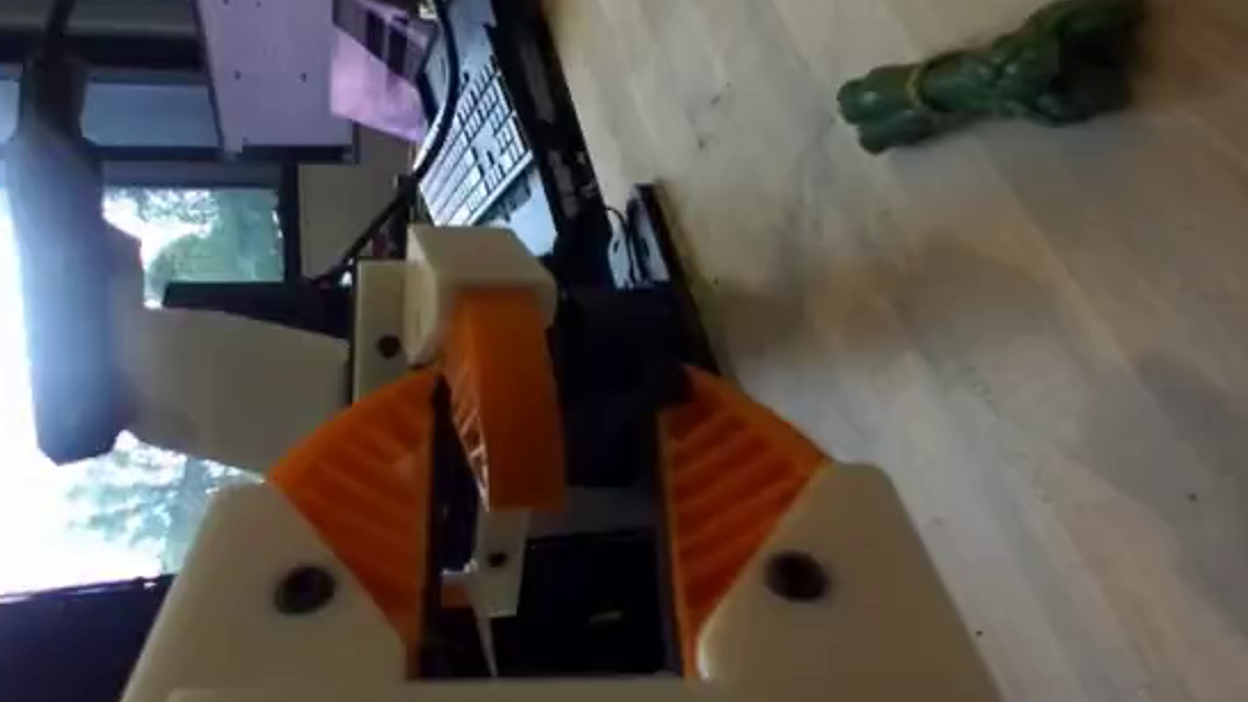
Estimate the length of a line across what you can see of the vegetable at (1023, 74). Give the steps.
Real size ≈ 9.1 cm
Endpoints: (853, 127), (1139, 39)
Apparent size = √((1139 - 853)² + (127 - 39)²) = 299 px
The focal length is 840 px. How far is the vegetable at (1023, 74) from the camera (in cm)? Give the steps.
Depth = focal length × real size / apparent size = 840 × 9.1 / 299 = 25.6 cm
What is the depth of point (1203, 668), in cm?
21.3
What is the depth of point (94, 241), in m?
0.300
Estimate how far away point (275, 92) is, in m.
2.041
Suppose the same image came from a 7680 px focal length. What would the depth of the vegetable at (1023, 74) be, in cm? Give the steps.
Depth = focal length × real size / apparent size = 7680 × 9.1 / 299 = 233.7 cm
